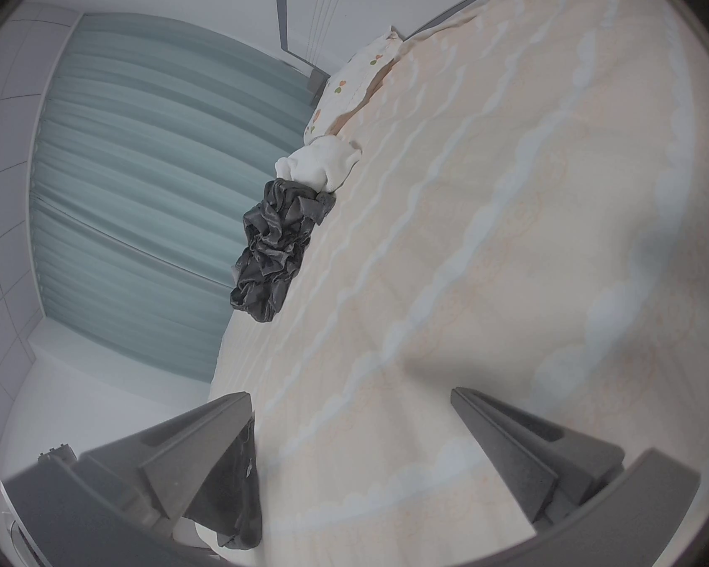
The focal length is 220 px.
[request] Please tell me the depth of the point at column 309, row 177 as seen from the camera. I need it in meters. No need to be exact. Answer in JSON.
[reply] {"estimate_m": 0.35}
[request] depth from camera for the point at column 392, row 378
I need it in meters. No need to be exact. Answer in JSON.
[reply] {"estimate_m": 0.13}
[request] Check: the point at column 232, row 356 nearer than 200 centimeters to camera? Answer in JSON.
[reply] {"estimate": true}
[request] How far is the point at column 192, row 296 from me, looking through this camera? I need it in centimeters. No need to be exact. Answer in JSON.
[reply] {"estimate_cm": 163}
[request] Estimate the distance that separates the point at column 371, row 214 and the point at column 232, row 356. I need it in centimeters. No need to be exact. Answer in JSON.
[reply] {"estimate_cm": 83}
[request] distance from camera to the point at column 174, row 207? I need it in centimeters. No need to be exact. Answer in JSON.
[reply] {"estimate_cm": 124}
